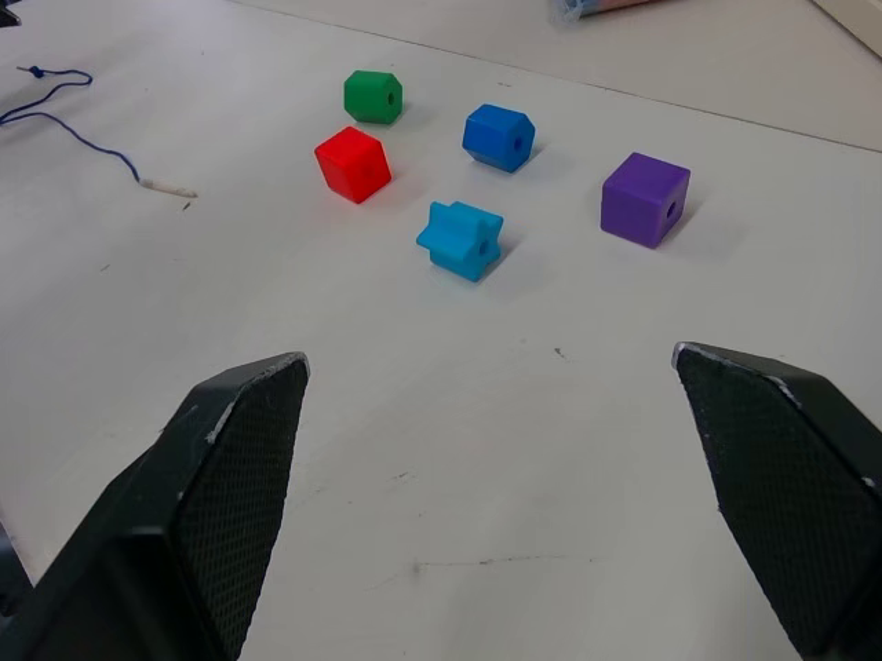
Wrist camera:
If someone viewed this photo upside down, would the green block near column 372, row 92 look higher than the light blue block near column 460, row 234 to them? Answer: no
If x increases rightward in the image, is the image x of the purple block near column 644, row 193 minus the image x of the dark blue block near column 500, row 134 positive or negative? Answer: positive
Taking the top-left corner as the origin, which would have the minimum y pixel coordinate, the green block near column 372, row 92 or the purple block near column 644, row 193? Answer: the green block
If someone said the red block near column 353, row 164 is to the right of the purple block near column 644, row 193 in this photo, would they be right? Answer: no
